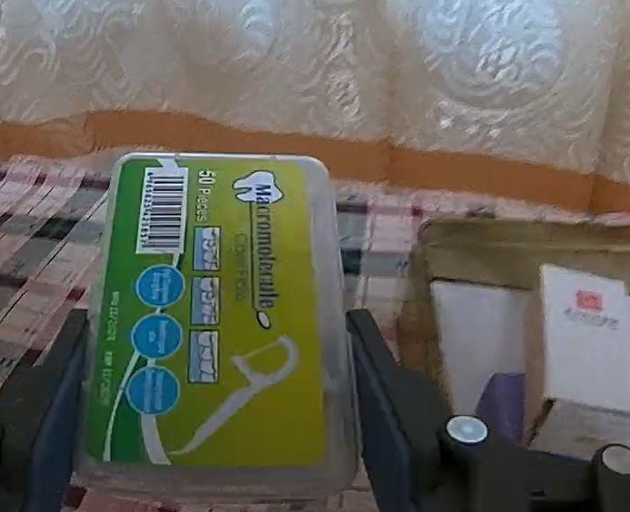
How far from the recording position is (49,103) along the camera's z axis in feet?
1.127

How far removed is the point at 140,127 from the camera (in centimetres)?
37.0

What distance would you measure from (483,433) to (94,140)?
1.192 ft

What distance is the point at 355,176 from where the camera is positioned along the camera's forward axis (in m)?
0.358

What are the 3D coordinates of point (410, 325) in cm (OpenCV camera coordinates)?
(3.9, 2.8, 22.1)

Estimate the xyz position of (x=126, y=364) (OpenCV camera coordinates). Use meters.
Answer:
(-0.034, 0.021, 0.095)

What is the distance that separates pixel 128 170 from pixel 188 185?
0.58 inches

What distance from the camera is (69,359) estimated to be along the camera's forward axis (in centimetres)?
9.0

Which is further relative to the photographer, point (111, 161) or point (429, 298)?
point (111, 161)

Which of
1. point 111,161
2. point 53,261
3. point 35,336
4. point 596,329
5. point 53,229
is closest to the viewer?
point 596,329

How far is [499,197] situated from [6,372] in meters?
0.309

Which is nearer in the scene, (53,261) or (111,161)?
(53,261)

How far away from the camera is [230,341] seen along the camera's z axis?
10.0cm

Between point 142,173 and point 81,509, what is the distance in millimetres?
123

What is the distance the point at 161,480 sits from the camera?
86 mm

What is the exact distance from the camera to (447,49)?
30.4 centimetres

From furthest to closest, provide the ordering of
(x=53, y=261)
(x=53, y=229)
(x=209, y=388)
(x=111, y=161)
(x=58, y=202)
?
(x=111, y=161), (x=58, y=202), (x=53, y=229), (x=53, y=261), (x=209, y=388)

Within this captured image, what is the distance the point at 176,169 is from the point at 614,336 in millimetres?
159

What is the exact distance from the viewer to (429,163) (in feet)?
1.156

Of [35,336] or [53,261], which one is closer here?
[35,336]

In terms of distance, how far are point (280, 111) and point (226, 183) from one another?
230mm

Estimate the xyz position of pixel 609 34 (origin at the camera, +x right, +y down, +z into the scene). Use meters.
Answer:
(0.186, -0.124, 0.280)

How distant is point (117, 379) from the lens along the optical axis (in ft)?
0.306
